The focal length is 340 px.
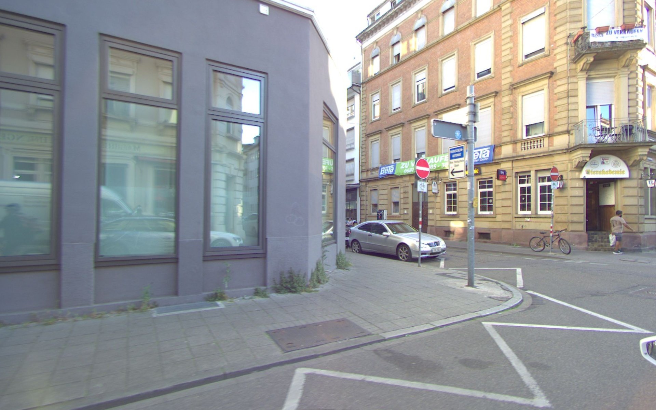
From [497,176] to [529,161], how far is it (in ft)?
5.29

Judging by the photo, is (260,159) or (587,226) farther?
(587,226)

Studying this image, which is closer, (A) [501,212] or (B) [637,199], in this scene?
(B) [637,199]

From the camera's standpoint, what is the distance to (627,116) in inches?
591

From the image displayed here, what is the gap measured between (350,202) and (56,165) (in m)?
27.1

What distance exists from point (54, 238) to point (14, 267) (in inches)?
20.6

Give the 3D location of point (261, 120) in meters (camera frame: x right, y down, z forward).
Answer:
(-1.24, -1.51, 6.03)

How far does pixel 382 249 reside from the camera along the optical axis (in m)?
12.9

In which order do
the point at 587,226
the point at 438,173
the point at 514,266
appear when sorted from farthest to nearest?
the point at 438,173, the point at 587,226, the point at 514,266

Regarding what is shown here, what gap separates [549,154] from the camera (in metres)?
16.1

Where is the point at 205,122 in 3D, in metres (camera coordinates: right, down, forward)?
(-2.06, -1.35, 5.56)

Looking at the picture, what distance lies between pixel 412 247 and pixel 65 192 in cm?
970

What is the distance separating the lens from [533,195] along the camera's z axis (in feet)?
55.7

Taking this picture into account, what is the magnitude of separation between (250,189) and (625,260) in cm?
1338

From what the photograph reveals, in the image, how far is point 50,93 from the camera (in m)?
4.50

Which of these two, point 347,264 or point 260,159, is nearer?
point 260,159

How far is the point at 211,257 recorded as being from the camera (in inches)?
221

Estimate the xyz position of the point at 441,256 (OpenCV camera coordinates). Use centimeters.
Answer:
(406, 172, 1230)

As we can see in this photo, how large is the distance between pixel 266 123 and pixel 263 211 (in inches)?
59.4

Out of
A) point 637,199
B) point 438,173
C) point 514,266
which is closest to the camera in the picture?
point 514,266

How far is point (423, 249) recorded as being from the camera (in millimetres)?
11659

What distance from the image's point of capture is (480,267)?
9880 mm

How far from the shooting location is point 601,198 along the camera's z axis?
16170 millimetres
